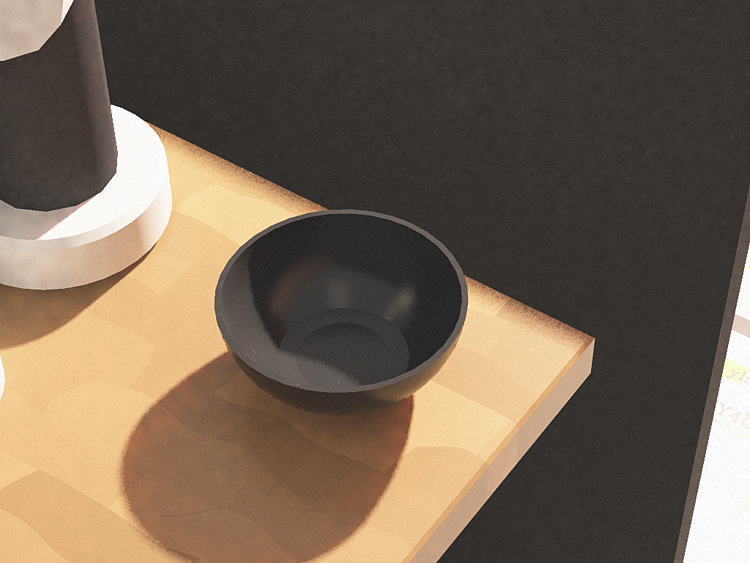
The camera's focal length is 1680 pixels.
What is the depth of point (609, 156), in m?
0.965
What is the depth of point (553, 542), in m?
1.240
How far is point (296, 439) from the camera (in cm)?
78.2
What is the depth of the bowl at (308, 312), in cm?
77.6
